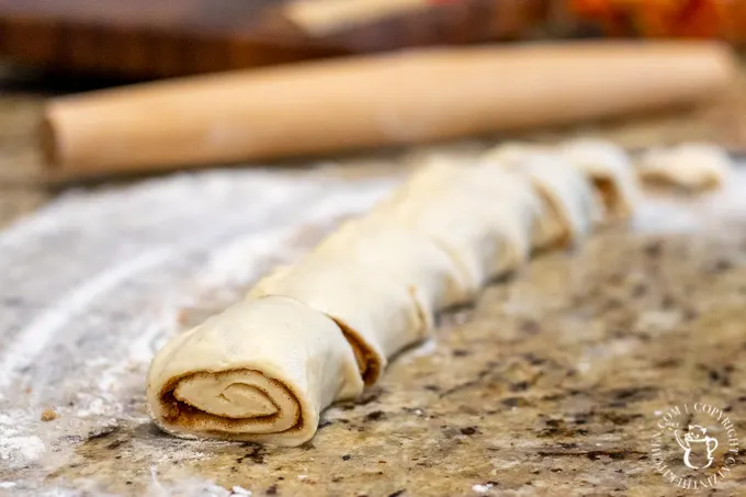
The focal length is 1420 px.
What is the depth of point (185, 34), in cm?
96.9
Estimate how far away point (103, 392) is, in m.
0.584
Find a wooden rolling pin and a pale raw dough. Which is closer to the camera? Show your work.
Wooden rolling pin: at (371, 102), depth ~ 88.3 cm
Pale raw dough: at (252, 374), depth ~ 53.2 cm
Depths: 53.2 < 88.3
Closer: pale raw dough
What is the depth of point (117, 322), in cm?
64.8
